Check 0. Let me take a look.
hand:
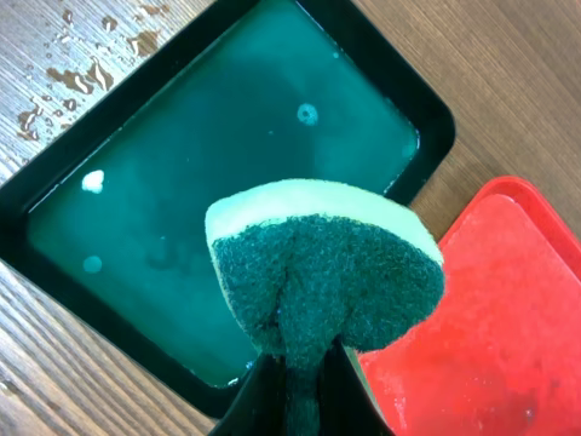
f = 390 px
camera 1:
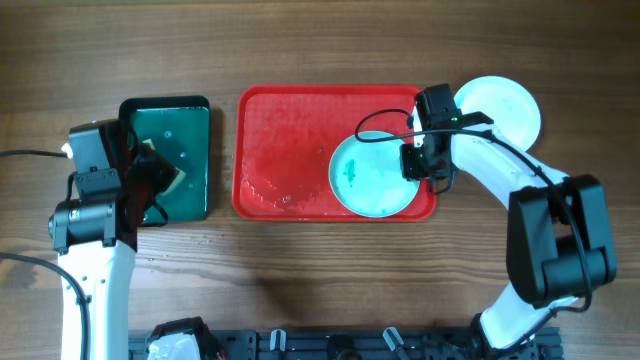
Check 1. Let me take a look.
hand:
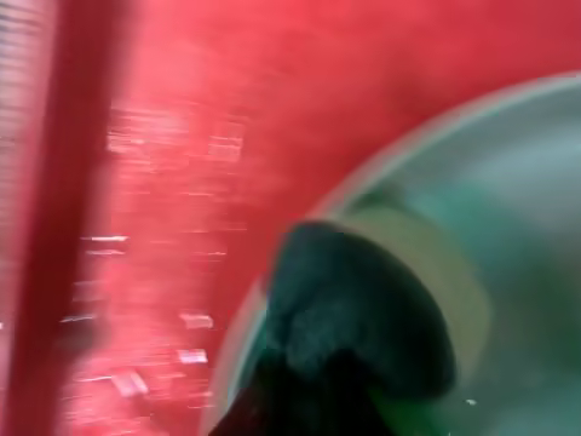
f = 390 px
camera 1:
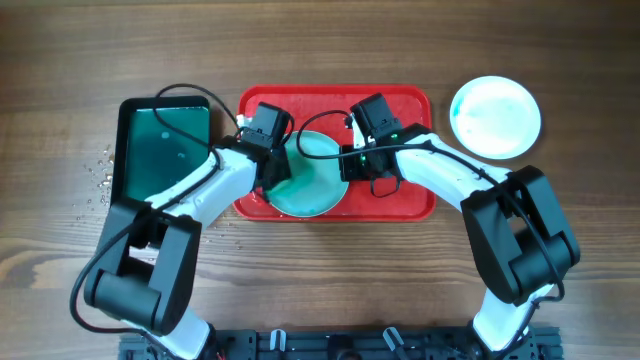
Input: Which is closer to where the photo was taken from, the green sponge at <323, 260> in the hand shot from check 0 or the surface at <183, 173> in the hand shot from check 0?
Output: green sponge at <323, 260> in the hand shot from check 0
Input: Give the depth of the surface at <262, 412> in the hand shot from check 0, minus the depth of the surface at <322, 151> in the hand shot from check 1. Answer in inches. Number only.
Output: -1.4
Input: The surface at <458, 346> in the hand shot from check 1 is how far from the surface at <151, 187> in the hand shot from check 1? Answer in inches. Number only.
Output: 3.5
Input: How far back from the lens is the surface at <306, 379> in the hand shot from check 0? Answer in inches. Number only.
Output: 3.2
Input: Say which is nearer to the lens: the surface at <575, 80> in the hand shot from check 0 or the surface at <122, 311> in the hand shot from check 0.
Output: surface at <122, 311> in the hand shot from check 0
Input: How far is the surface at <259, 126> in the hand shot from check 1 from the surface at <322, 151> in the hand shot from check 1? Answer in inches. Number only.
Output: 0.7
